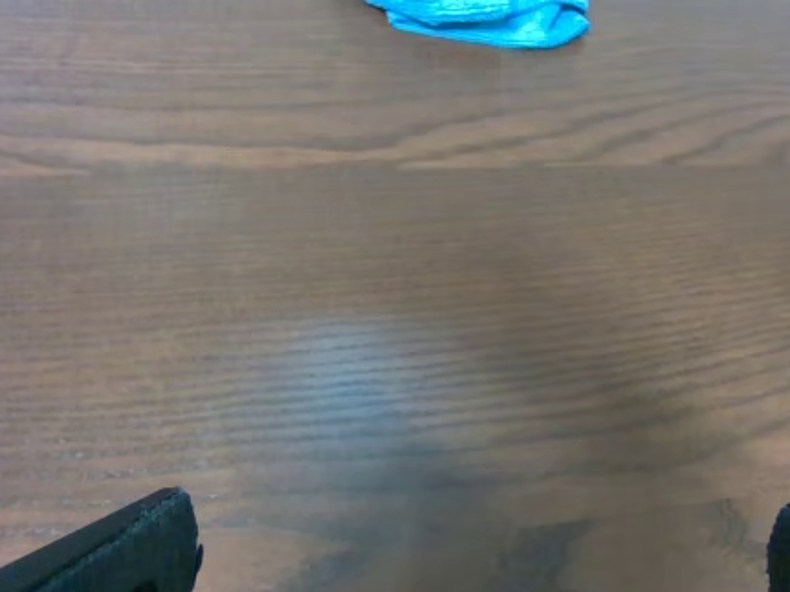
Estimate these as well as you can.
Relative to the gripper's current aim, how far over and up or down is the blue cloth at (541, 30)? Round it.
1 inch to the right; 3 inches up.
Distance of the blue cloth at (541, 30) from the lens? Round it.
15 inches.
